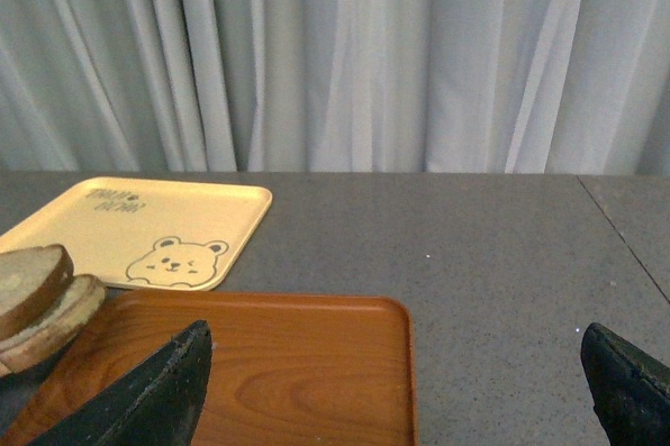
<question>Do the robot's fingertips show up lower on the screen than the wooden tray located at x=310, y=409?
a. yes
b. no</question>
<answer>b</answer>
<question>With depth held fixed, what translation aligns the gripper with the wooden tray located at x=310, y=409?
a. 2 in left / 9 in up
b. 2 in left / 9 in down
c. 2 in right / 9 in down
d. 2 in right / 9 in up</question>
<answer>b</answer>
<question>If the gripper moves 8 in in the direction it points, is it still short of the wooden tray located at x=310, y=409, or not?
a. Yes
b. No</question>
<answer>b</answer>
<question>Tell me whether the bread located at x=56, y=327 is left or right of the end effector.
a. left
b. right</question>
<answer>a</answer>
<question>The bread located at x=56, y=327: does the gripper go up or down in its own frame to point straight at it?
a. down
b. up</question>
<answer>a</answer>
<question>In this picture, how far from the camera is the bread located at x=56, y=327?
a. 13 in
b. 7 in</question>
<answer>a</answer>
